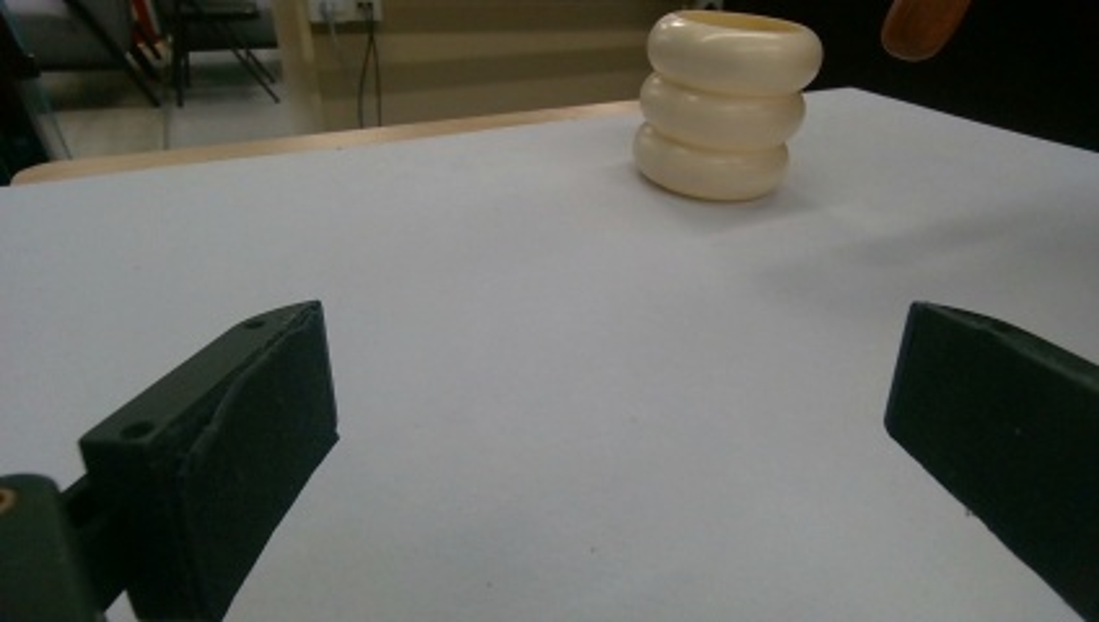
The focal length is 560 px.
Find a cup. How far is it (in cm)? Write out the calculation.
Location: (729, 104)
Edges: (642, 95), (801, 116)
Size in pixels = √((801 - 642)² + (116 - 95)²) = 160 px
Real size ≈ 9.7 cm
Distance from the camera = focal length × real size / size in pixels = 560 × 9.7 / 160 = 34.0 cm
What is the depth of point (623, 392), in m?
0.210
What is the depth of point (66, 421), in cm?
18.1
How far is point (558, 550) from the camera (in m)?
0.156
